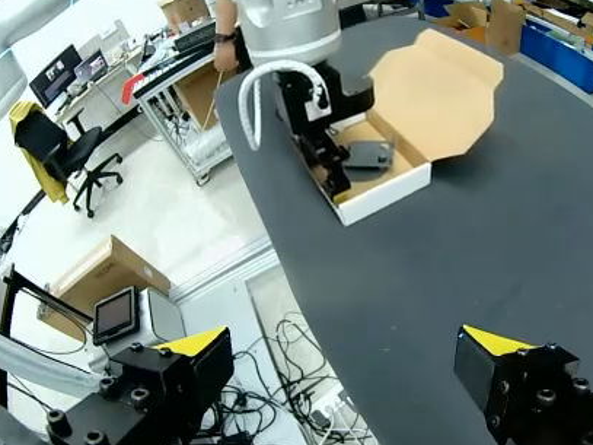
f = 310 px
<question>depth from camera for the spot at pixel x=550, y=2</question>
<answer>1.65 m.</answer>
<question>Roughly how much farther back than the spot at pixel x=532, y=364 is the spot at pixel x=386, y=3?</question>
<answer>2.40 m.</answer>
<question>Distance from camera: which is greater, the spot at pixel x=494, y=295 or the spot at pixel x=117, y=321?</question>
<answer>The spot at pixel x=117, y=321.</answer>
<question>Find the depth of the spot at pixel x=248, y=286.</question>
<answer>1.26 m.</answer>
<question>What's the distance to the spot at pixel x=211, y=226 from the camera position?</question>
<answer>1.58 m.</answer>
